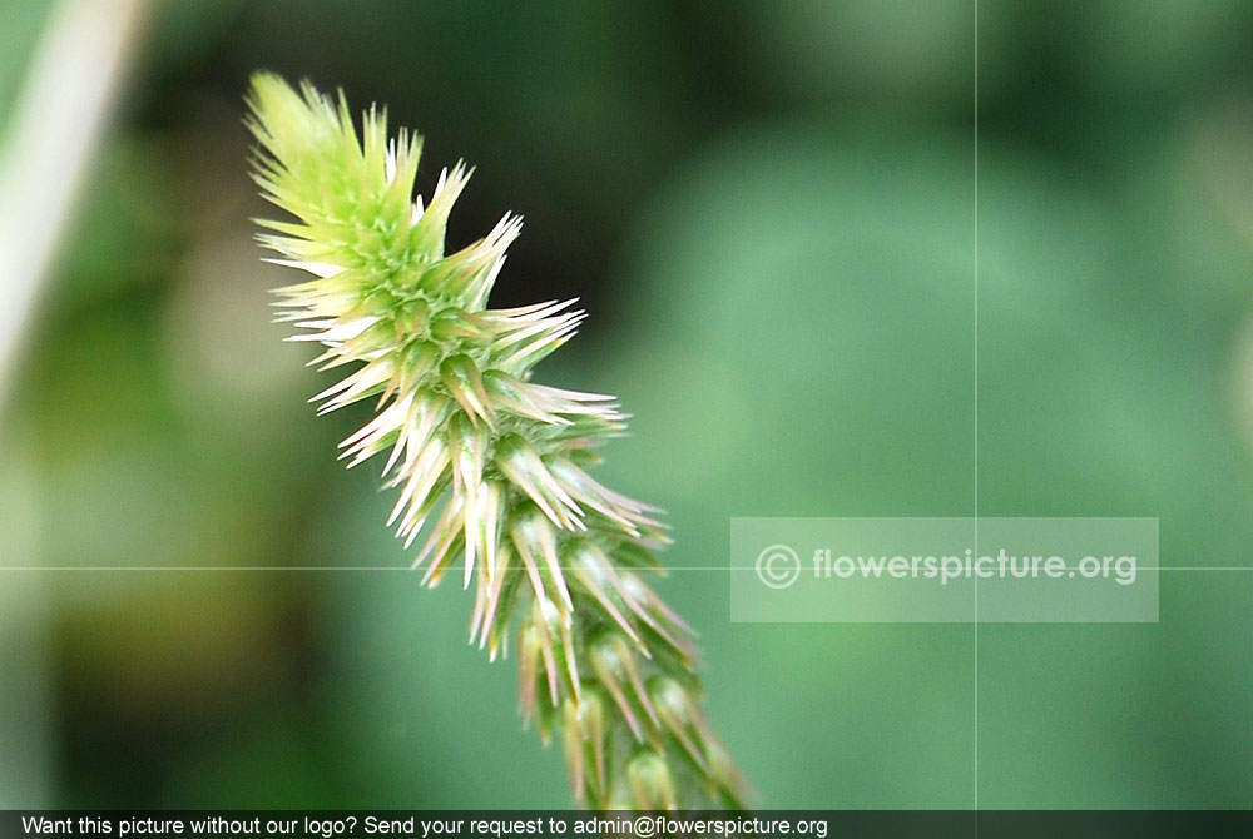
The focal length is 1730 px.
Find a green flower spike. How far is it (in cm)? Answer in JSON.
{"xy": [488, 450], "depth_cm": 6.1}
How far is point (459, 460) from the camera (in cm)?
6.0
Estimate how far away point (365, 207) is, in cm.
6.0
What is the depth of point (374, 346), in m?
0.06
